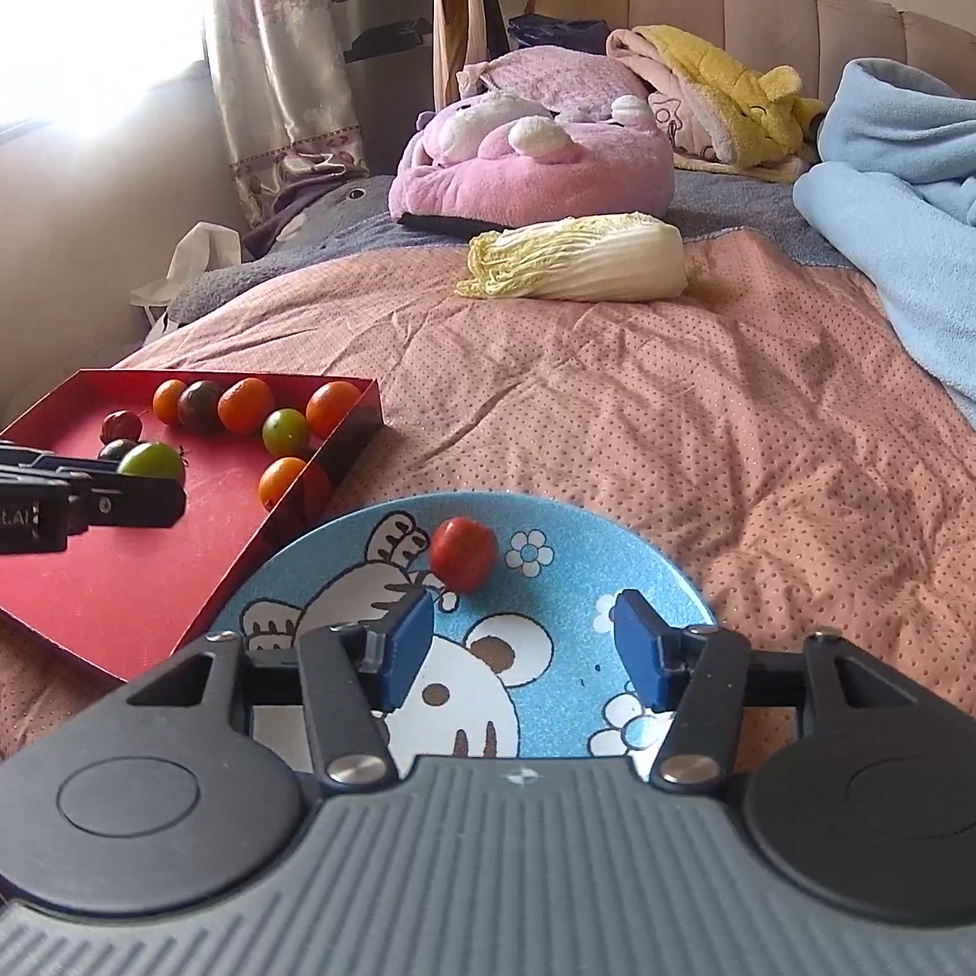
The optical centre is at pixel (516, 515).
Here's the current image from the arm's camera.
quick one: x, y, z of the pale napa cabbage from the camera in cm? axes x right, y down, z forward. (4.6, -17.1, 45.2)
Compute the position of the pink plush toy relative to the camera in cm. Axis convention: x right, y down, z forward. (0.9, -32.2, 53.5)
